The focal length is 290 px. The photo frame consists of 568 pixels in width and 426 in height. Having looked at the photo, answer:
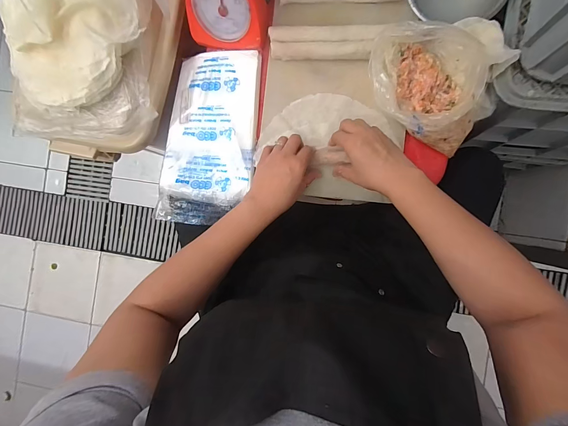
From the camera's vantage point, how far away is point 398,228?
51.5 centimetres

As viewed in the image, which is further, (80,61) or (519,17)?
(80,61)

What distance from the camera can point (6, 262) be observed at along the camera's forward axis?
1.36 meters

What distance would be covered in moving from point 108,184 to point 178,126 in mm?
855

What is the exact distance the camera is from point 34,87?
53.8 centimetres

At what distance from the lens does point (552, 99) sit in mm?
454

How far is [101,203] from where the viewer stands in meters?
1.26

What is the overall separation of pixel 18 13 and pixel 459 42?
0.72m

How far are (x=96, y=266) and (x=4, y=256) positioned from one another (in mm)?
509

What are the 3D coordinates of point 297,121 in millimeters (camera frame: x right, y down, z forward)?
(26, -171, 545)

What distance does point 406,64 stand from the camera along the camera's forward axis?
484 mm

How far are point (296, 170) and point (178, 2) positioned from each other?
0.43 metres

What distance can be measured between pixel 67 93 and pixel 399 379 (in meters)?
0.67

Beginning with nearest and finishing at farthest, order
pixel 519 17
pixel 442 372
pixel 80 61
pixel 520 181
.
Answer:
pixel 442 372 < pixel 519 17 < pixel 80 61 < pixel 520 181

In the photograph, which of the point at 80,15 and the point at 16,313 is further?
the point at 16,313

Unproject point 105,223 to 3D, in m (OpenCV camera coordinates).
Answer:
(-0.769, 0.045, 1.252)

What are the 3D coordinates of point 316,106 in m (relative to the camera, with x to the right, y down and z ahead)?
(0.060, -0.196, 0.538)

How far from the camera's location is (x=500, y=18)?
0.49 m

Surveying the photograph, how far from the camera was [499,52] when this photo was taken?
17.21 inches

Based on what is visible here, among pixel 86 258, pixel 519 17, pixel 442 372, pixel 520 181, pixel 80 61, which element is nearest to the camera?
pixel 442 372

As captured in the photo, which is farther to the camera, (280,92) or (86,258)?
(86,258)

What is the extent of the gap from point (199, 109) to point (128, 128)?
5.52 inches

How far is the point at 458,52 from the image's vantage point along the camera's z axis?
45.4cm
